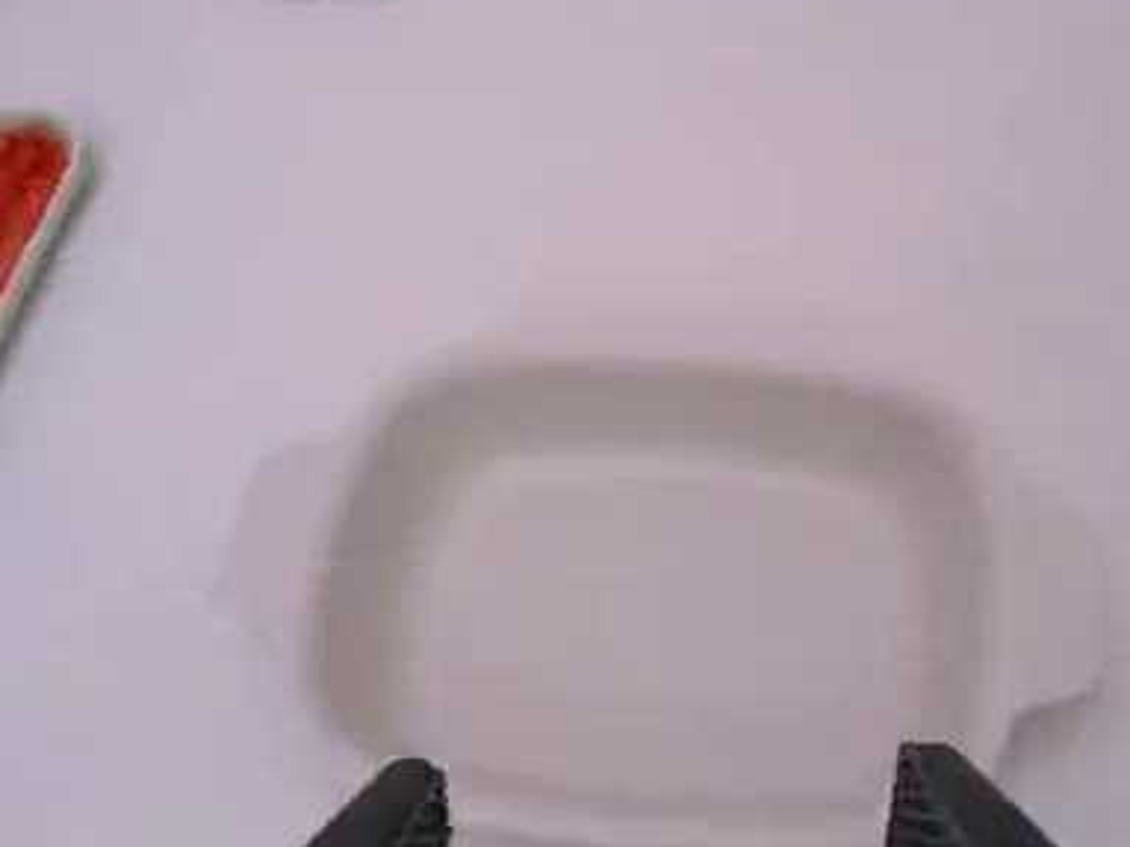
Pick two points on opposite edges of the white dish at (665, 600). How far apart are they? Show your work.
Actual size ≈ 21.5 cm
Edges: (329, 585), (1101, 637)
Apparent size = sqrt((1101 - 329)^2 + (637 - 585)^2) = 774 px
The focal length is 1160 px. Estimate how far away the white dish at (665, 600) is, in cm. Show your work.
Distance from the camera = focal length * actual size / apparent size = 1160 * 21.5 / 774 = 32.2 cm
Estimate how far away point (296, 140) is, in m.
0.476
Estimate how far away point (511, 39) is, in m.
0.502
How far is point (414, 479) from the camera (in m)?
0.362
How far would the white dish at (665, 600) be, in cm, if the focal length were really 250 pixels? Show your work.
Distance from the camera = focal length * actual size / apparent size = 250 * 21.5 / 774 = 6.9 cm
